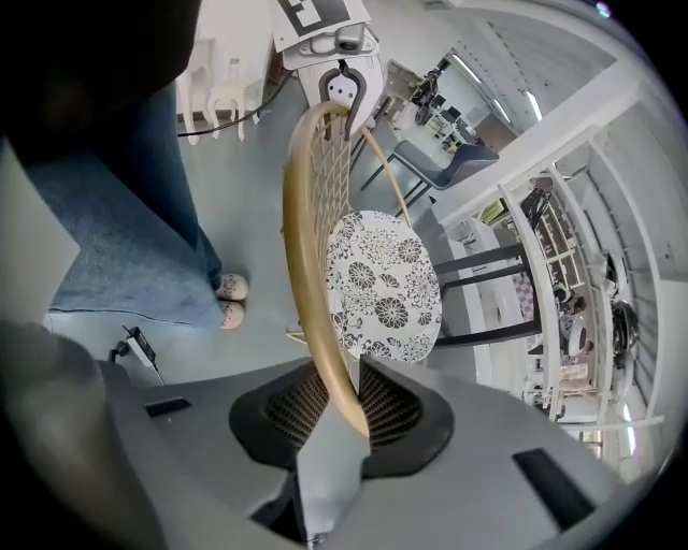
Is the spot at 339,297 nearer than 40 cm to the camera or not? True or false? True
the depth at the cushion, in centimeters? 41.7
